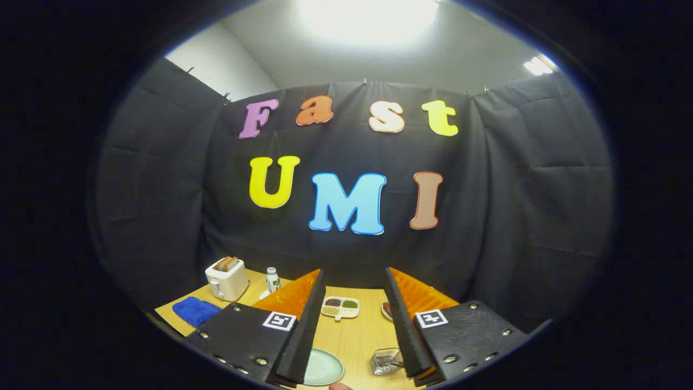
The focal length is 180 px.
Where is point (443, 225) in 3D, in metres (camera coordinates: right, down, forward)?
(0.441, 0.129, 0.765)

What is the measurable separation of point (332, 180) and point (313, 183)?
0.330ft

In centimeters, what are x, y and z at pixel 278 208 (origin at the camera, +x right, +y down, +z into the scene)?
(-38.5, 4.1, 88.9)

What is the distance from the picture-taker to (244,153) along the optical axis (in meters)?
0.94

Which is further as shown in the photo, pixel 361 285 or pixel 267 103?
pixel 267 103

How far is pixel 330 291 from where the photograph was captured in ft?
2.70

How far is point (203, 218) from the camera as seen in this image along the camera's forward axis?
40.14 inches

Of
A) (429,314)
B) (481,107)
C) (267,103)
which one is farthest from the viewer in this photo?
(267,103)

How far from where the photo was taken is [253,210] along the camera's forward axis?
3.016 ft

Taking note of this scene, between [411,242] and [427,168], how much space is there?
0.41 m

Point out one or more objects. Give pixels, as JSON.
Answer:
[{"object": "plate", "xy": [324, 368]}]

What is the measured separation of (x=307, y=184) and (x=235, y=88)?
1.82 metres

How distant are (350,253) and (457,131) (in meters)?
0.91

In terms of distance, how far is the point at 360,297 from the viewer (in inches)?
30.12

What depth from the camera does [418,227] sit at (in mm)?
778

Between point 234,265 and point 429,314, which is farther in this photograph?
point 234,265

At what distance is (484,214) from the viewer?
68.1cm

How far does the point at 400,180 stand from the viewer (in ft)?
2.58
